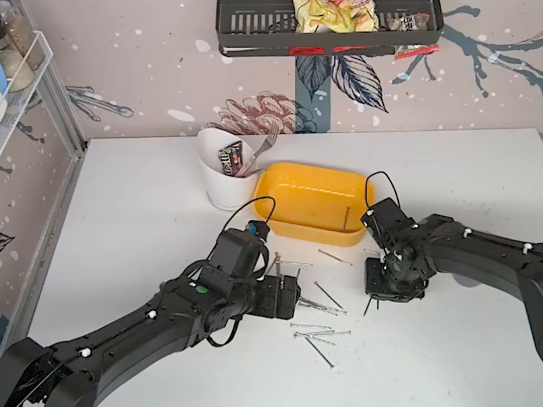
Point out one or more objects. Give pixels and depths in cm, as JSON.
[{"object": "steel nail by box", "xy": [326, 253], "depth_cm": 103.4}]
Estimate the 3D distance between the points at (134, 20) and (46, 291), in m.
0.579
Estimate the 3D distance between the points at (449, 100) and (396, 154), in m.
0.183
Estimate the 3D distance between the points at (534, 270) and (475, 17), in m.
0.700
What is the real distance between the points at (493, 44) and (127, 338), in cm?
97.7
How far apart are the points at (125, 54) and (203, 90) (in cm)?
19.1
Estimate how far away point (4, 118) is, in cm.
81.3
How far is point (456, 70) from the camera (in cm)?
116.9
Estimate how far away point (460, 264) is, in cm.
64.9
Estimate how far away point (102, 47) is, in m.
1.099
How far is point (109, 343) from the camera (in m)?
0.508
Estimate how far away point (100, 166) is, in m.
1.218
